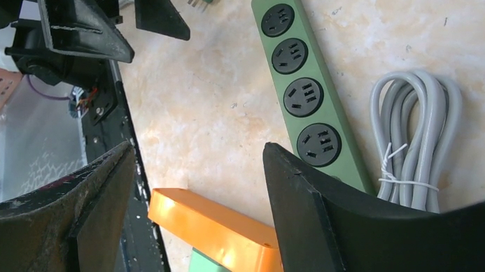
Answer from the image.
1. If the image is turned a quarter turn counterclockwise, does the green power strip at (318, 129) end up higher or lower than the orange socket strip at (236, 240)?
higher
2. If a push sent the green power strip at (318, 129) sliding away from the orange socket strip at (236, 240), which direction would it head from the camera's viewpoint, left or right?
right
